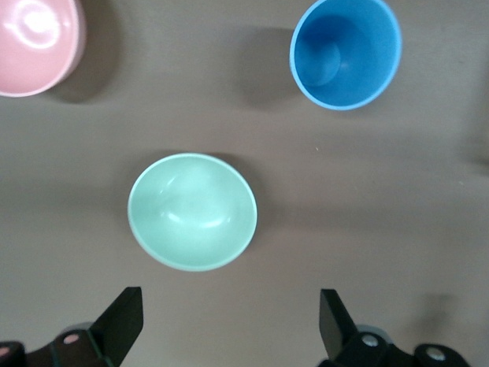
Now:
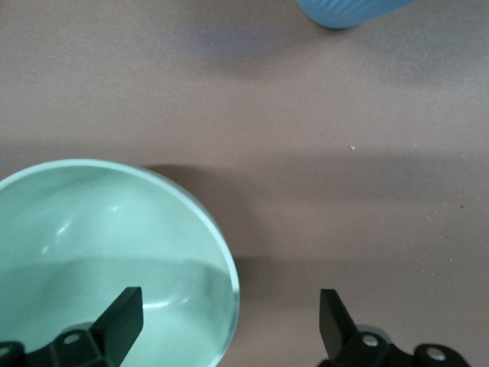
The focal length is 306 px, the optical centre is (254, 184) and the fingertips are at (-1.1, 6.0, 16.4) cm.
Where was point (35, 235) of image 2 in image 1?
[158, 185]
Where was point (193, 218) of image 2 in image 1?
[235, 179]
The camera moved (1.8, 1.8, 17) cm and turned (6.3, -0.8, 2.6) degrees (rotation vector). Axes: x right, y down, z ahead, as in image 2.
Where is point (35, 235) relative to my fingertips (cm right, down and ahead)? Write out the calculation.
In image 1: (158, 185)
Lens distortion: small
With the camera's turn undone = (158, 185) rotated by (-6.3, 0.8, -2.6) degrees = (163, 223)
Parallax in x = 163 − 35 = 128 px
Pixels from centre = 163 − 254 = -91 px
Depth = (focal length × move right − pixels from centre × move ahead) ÷ parallax = (306 × 1.8 − (-91) × 17) ÷ 128 = (550.8 − (-1547)) ÷ 128 = 2097.8 ÷ 128 = 16.4 cm
Right of the camera ≈ -11.9 cm
Down from the camera ≈ 2.7 cm
From the fingertips = (right, down, depth) − fingertips = (-11.9, 2.7, 16.4) − (-1.1, 6.0, 16.4) = (-10.8, -3.3, 0.0) cm
Between the fingers? no
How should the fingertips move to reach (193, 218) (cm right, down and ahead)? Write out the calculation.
In image 1: (235, 179)
Lens distortion: small
With the camera's turn undone = (235, 179) rotated by (-6.3, 0.8, -2.6) degrees = (240, 213)
Parallax in x = 240 − 193 = 47 px
Pixels from centre = 240 − 254 = -14 px
Depth = (focal length × move right − pixels from centre × move ahead) ÷ parallax = (306 × 1.8 − (-14) × 17) ÷ 47 = (550.8 − (-238)) ÷ 47 = 788.8 ÷ 47 = 16.8 cm
Right of the camera = (x − centre x) × depth ÷ focal length = (193 − 254) × 16.8 ÷ 306 = -3.3 cm
Down from the camera = (y − centre y) × depth ÷ focal length = (218 − 184) × 16.8 ÷ 306 = 1.9 cm
From the fingertips = (right, down, depth) − fingertips = (-3.3, 1.9, 16.8) − (-1.1, 6.0, 16.4) = (-2.2, -4.1, 0.4) cm
Between the fingers? no
